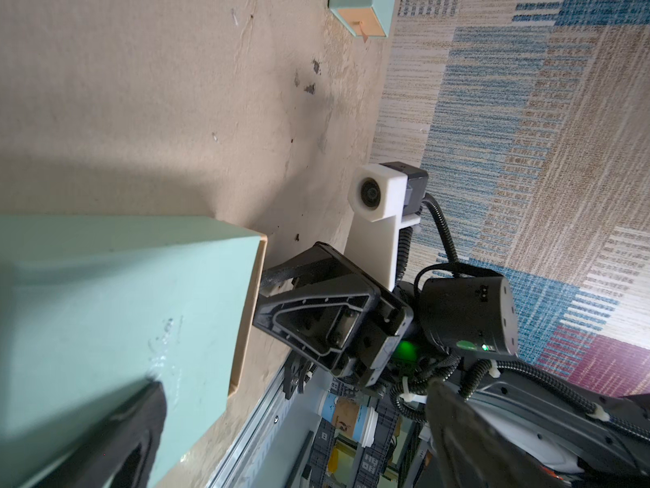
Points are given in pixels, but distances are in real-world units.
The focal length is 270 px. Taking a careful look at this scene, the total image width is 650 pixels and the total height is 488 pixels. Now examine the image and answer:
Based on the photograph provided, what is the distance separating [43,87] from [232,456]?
0.301m

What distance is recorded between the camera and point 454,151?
553 millimetres

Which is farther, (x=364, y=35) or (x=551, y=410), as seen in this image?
(x=551, y=410)

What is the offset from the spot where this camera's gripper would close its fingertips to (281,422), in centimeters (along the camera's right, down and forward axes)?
(-5.3, 18.6, 28.8)

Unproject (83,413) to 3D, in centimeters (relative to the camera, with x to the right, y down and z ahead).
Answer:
(-5.9, 3.8, 6.1)

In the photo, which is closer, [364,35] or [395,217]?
[395,217]

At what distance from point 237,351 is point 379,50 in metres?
0.415

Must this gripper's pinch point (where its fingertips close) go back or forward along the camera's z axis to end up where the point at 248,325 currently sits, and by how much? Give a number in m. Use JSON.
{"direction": "forward", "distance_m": 0.038}

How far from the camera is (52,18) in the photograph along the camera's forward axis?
61mm

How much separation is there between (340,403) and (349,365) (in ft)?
1.977

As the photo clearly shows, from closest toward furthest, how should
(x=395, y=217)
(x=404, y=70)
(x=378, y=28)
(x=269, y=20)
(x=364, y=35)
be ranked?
(x=269, y=20)
(x=395, y=217)
(x=378, y=28)
(x=364, y=35)
(x=404, y=70)

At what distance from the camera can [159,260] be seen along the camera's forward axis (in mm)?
72

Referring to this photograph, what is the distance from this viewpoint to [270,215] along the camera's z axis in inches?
7.92

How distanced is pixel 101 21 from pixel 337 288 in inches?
6.48

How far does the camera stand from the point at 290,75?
178 millimetres

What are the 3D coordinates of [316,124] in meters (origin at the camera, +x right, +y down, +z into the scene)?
(-0.009, -0.099, 0.240)

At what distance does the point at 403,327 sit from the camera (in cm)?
20.3

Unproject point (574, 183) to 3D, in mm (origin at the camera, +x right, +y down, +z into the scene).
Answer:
(426, -99, 515)

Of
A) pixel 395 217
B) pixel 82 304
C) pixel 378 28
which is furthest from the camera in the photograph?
pixel 378 28

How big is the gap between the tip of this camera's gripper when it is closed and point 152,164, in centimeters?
9.6

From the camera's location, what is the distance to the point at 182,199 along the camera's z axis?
117 millimetres

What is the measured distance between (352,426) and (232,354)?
690mm

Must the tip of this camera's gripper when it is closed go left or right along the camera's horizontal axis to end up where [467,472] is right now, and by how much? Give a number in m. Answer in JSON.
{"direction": "right", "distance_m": 0.052}

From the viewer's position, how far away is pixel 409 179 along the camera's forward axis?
0.193m

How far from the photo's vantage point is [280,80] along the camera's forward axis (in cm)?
16.8

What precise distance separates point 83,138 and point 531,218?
66.0 cm

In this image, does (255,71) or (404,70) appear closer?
(255,71)
